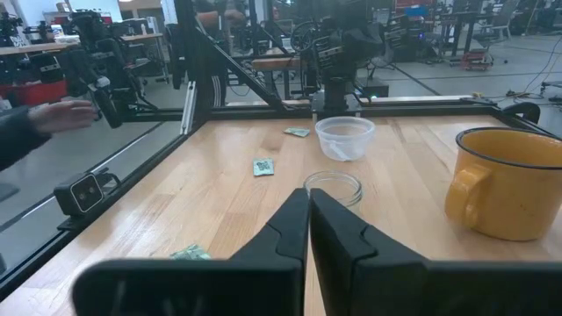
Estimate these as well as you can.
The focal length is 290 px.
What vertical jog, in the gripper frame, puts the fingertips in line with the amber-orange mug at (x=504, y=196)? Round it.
8 cm down
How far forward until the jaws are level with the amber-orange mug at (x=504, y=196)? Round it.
15 cm
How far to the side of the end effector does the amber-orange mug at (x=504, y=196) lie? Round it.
21 cm to the right
